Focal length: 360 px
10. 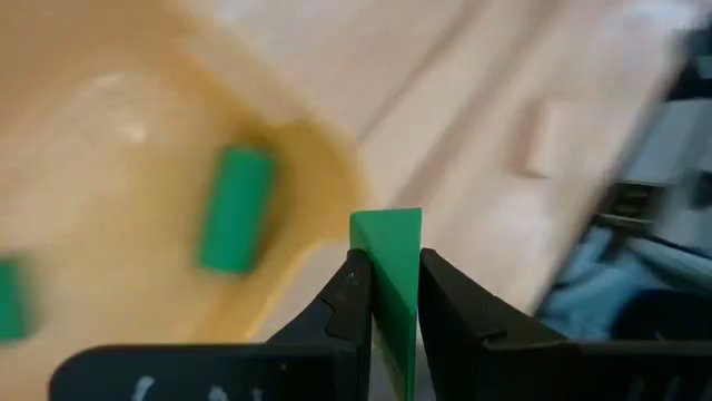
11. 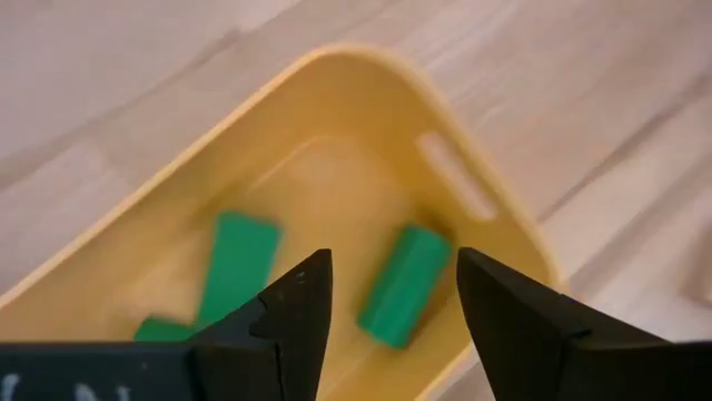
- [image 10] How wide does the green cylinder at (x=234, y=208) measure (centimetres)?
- 2.8 cm
